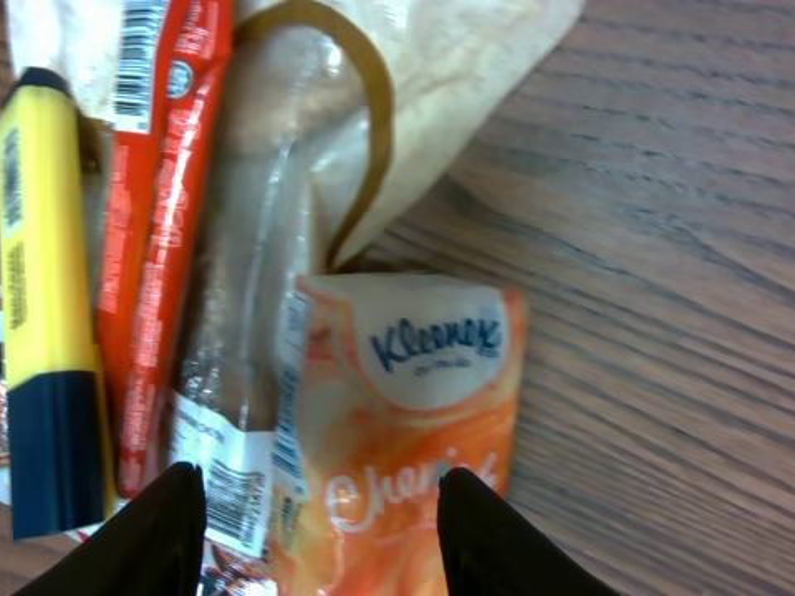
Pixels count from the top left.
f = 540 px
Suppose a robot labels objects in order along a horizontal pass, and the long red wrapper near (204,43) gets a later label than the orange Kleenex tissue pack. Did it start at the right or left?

right

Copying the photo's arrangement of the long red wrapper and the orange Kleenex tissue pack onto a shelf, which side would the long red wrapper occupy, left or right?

left

